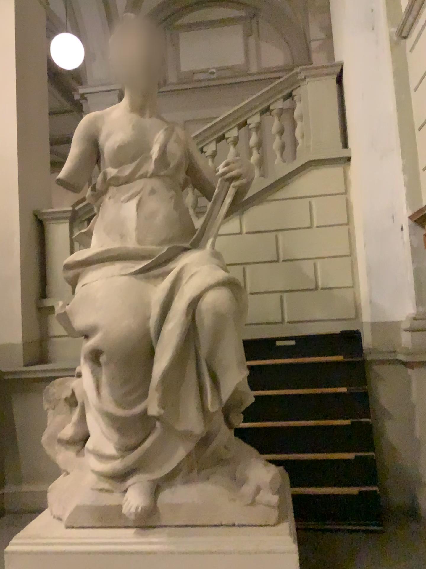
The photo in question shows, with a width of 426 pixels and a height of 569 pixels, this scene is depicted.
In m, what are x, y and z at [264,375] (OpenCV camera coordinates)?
(0.44, 0.83, 4.03)

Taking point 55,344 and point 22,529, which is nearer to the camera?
point 22,529

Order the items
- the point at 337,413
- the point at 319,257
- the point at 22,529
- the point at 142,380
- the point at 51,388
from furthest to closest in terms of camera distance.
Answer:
the point at 319,257
the point at 337,413
the point at 51,388
the point at 22,529
the point at 142,380

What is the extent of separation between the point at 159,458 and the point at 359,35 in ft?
13.3

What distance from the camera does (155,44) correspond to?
3123 millimetres

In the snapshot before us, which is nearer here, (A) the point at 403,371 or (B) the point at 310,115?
(A) the point at 403,371

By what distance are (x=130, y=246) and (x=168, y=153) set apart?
0.73 meters

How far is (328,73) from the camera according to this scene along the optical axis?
4.66m

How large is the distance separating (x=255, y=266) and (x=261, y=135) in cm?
136

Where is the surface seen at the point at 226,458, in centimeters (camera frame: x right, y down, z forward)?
(9, 108, 285)

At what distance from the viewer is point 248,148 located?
4.84 meters

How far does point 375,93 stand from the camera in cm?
422

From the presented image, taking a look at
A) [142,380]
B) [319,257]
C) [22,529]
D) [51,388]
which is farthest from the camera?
[319,257]

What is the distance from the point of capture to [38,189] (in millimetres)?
4973

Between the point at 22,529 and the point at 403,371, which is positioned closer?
the point at 22,529

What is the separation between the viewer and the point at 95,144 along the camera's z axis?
3096 mm

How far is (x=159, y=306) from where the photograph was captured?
8.29 ft

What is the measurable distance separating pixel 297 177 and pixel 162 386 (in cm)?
292

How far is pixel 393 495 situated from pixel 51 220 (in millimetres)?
4074

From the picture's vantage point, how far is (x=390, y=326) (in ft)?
13.4

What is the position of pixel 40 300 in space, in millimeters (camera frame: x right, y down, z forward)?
(-1732, 219, 4762)

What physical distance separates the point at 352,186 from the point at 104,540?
135 inches

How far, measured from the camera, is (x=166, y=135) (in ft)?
10.5
